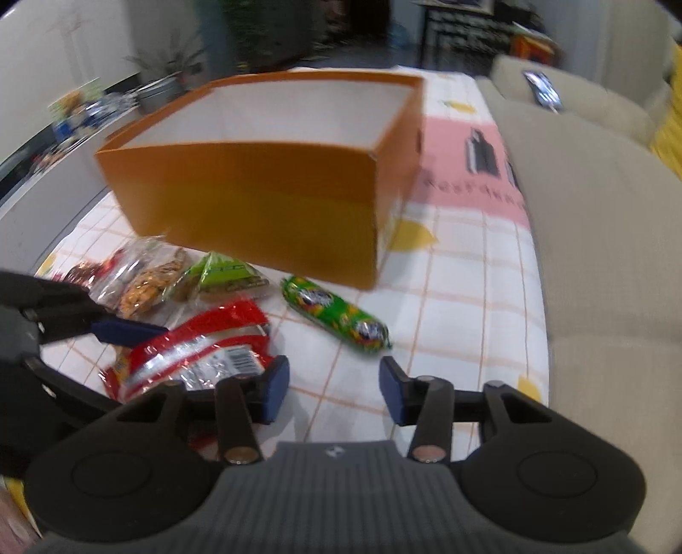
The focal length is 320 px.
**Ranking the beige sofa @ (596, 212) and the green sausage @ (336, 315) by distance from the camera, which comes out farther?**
the beige sofa

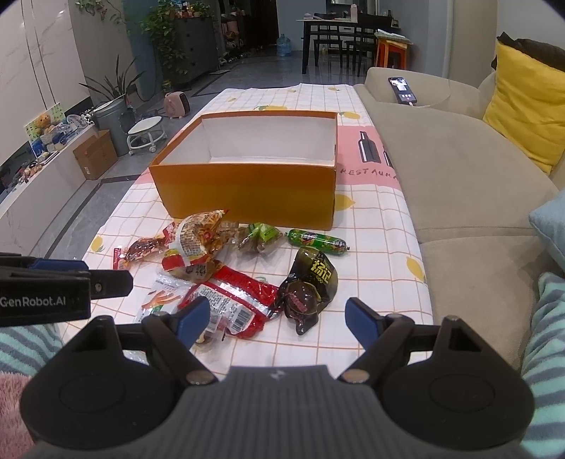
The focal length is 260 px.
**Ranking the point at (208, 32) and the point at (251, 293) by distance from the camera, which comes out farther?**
the point at (208, 32)

